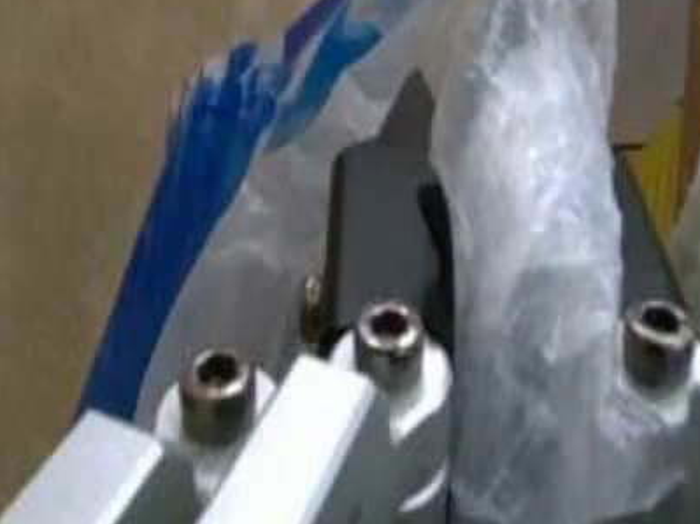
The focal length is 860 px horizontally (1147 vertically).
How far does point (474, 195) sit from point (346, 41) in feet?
0.14

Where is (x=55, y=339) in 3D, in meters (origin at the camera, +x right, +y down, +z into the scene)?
(-0.180, 0.034, 0.536)

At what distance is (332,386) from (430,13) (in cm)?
5.4

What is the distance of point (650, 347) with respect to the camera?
9.0 cm

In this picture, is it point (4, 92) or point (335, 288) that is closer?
point (335, 288)

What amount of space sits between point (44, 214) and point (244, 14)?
0.23m

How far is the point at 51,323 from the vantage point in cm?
53.8

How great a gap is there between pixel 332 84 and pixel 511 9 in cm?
3.4

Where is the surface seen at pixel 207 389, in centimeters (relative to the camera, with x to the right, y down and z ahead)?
(-1.5, 1.0, 9.5)

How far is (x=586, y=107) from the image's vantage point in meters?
0.10

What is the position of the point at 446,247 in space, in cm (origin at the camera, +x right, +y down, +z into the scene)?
(1.2, -0.2, 10.6)

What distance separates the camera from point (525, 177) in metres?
0.09

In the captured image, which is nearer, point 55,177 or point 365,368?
point 365,368

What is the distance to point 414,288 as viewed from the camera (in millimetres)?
103

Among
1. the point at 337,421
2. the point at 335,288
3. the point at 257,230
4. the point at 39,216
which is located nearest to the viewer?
the point at 337,421

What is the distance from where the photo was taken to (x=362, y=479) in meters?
0.08

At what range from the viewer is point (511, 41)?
3.94 inches

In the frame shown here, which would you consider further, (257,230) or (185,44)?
(185,44)

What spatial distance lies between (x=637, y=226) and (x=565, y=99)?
0.02 m

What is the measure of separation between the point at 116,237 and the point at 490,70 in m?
0.51

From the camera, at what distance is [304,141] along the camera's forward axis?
0.13 metres

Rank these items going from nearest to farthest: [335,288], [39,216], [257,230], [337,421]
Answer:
[337,421], [335,288], [257,230], [39,216]

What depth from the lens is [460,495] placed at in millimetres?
93
